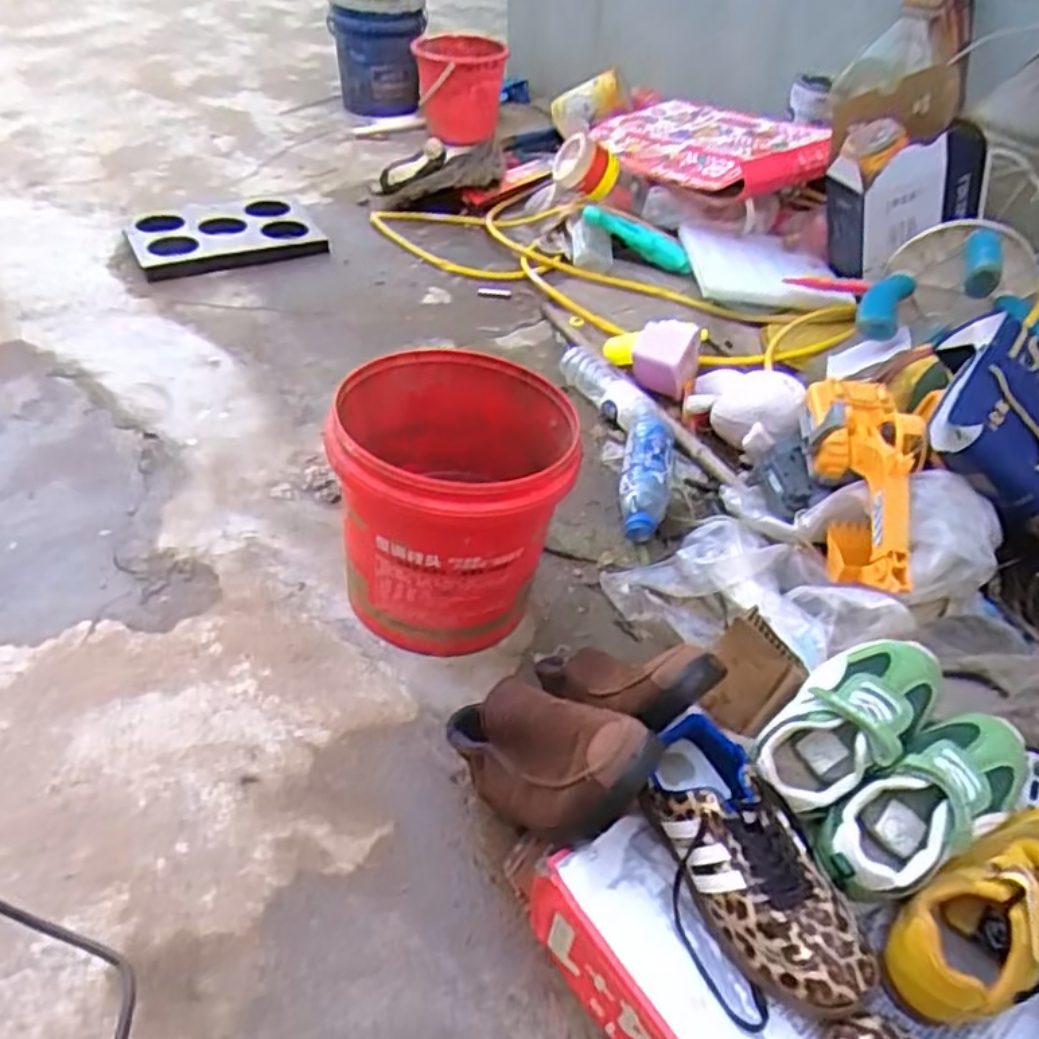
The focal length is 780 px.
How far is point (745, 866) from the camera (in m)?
0.536
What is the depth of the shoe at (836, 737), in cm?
63.2
